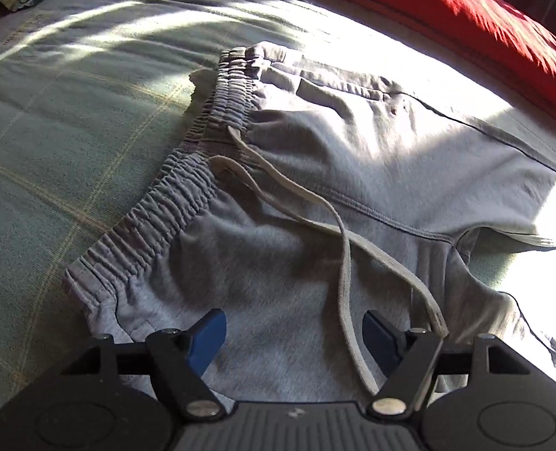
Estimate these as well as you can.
| the spot at pixel [255, 130] camera depth | 26.6 centimeters |
| depth to the spot at pixel [378, 173] | 30.1 centimeters |
| deeper object, the spot at pixel [485, 304] vs the spot at pixel [469, 227] | The spot at pixel [469, 227] |
| the spot at pixel [115, 97] depth | 28.4 centimeters |
